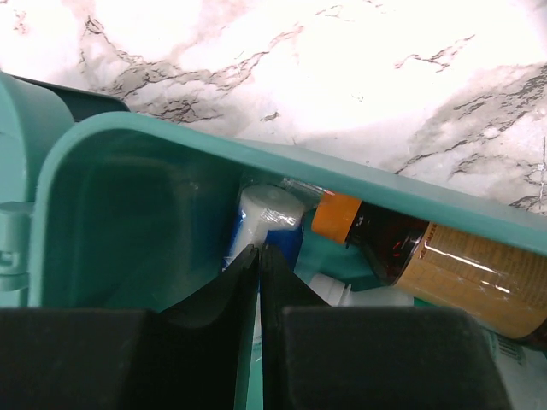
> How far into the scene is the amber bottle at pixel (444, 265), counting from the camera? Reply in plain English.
The amber bottle at pixel (444, 265) has a depth from the camera of 0.121 metres.
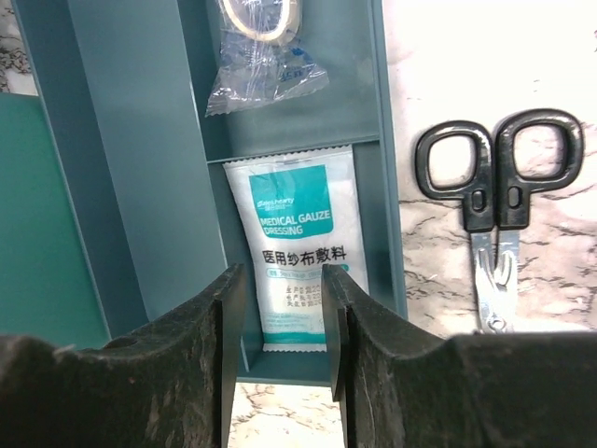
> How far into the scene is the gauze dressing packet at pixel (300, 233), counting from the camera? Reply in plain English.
The gauze dressing packet at pixel (300, 233) has a depth from the camera of 0.174 metres.
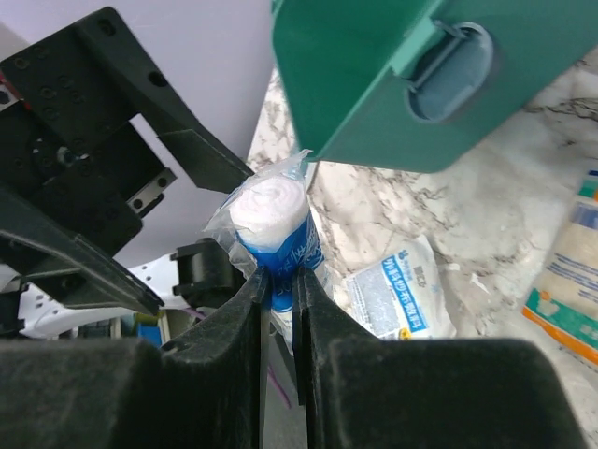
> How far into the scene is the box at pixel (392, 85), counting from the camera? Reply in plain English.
The box at pixel (392, 85) has a depth from the camera of 0.195 metres.
